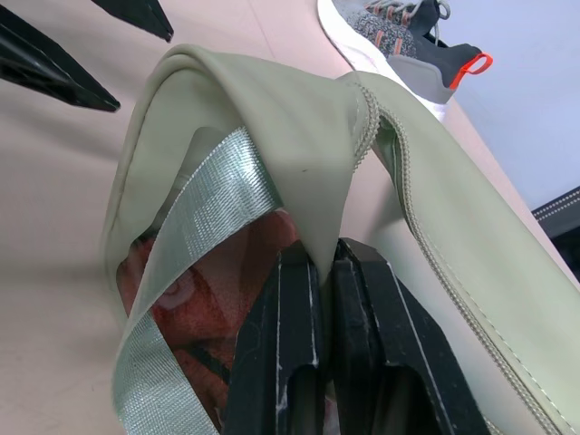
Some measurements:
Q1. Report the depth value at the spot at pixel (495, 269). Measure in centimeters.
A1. About 9.4 cm.

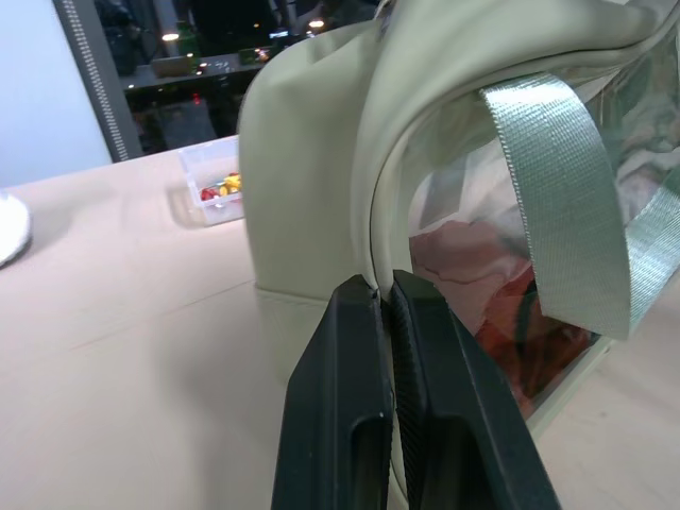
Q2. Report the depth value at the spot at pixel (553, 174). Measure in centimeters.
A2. About 9.6 cm.

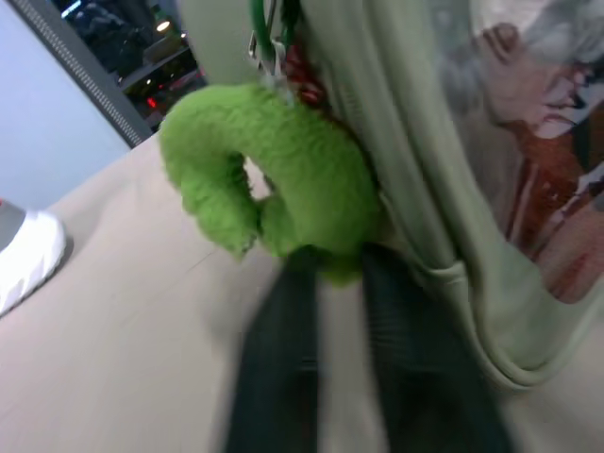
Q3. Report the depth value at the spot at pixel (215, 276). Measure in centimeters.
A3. About 23.1 cm.

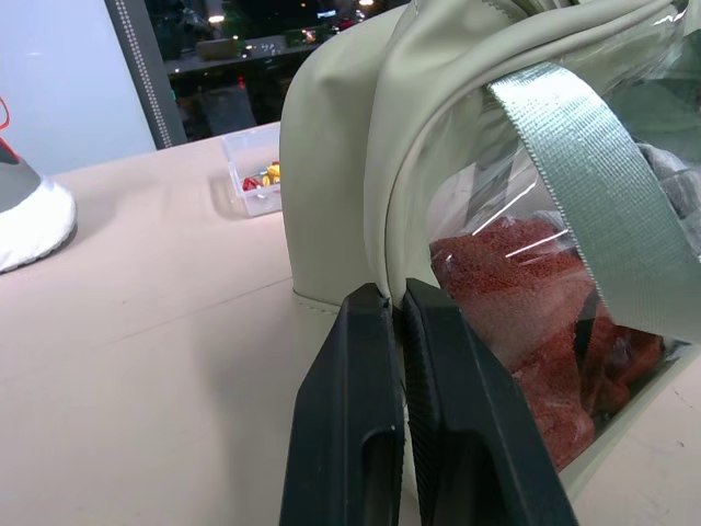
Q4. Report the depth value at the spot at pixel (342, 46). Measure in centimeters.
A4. About 12.1 cm.

